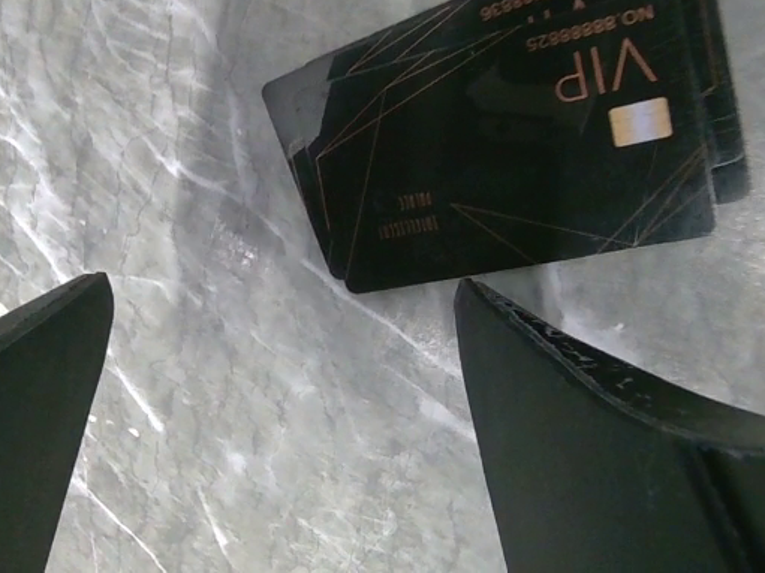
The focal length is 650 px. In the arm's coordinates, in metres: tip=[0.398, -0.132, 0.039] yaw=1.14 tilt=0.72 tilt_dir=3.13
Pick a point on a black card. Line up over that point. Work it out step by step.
Black card: pixel (509, 157)
Where the gripper would land: (318, 261)
Offset right in the picture ≈ 0.046 m
Offset up in the picture ≈ 0.031 m
Picture right, in the arm's axes = (cos(yaw), sin(yaw)) = (cos(1.14), sin(1.14)) = (0.418, 0.909)
Picture up, in the arm's axes = (-sin(yaw), cos(yaw)) = (-0.909, 0.418)
Move = offset right × picture right + offset up × picture up = 0.046 × (0.418, 0.909) + 0.031 × (-0.909, 0.418) = (-0.009, 0.055) m
Goal = tip + move = (0.398, -0.132) + (-0.009, 0.055) = (0.389, -0.077) m
Distance to move = √((-0.009)² + 0.055²) = 0.056 m
Lined up before the move (within 0.02 m)? 0.056 ≥ 0.02, so no
